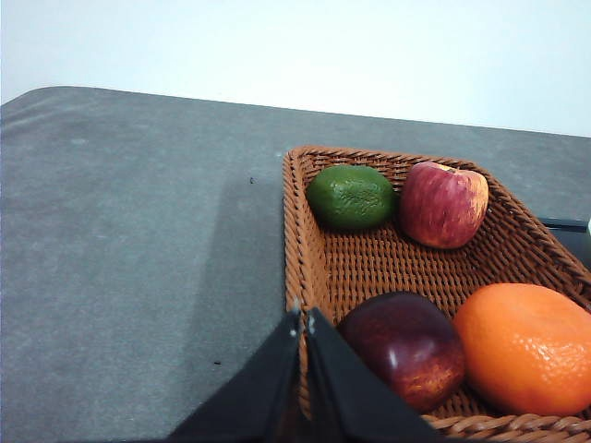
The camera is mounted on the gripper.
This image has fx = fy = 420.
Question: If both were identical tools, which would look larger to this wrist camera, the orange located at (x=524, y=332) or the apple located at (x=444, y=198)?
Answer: the orange

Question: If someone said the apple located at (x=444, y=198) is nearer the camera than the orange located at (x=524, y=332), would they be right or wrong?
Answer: wrong

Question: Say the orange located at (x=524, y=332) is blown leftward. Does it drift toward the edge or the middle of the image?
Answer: the middle

